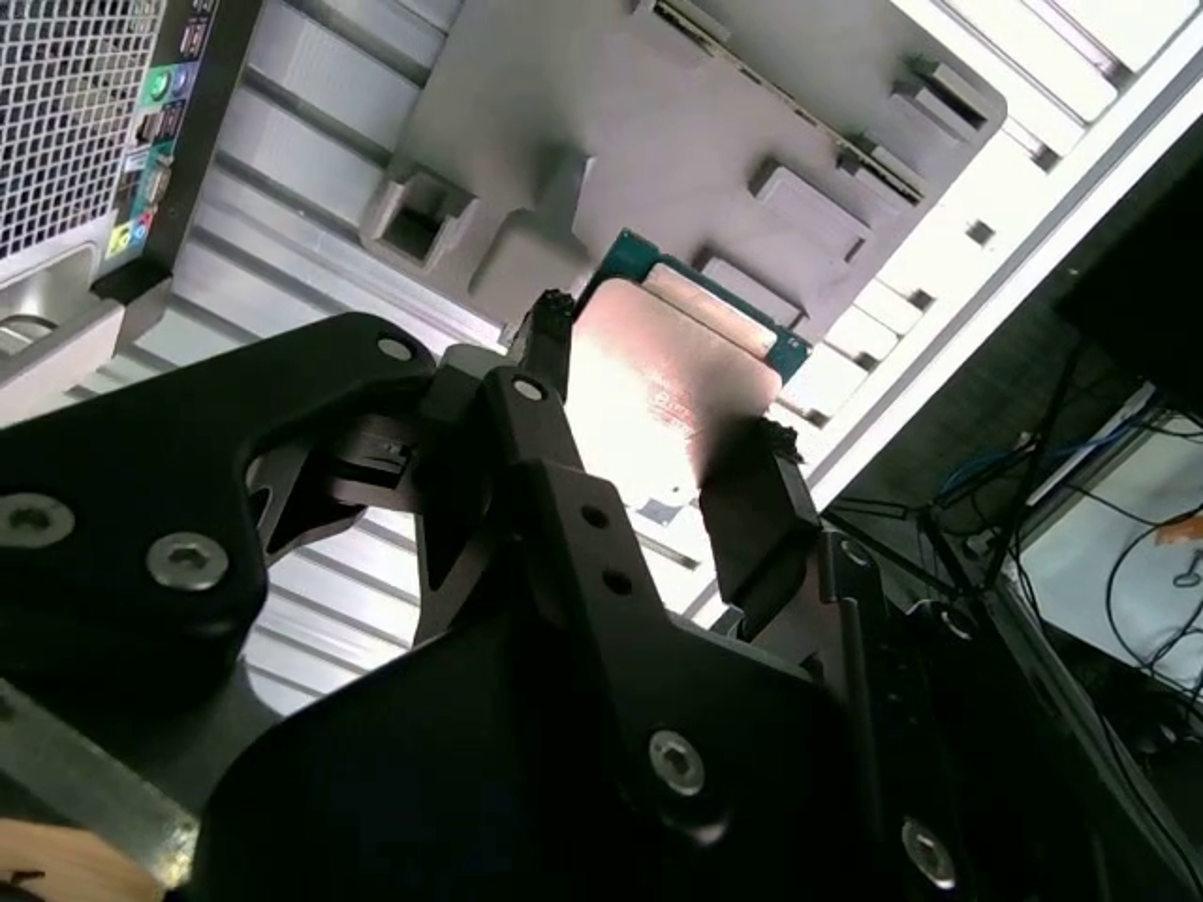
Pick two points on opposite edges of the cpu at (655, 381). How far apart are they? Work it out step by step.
Real span ~ 3.8 cm
Opposite edges: (572, 325), (728, 431)
Apparent span = sqrt((728 - 572)**2 + (431 - 325)**2) = 189 px
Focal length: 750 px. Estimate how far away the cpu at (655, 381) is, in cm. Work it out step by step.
Distance from the camera = focal length * real span / apparent span = 750 * 3.8 / 189 = 15.1 cm
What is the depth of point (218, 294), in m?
0.371
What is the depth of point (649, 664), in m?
0.071
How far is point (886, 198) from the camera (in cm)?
31.4
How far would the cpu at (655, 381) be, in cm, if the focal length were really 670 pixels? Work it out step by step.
Distance from the camera = focal length * real span / apparent span = 670 * 3.8 / 189 = 13.5 cm
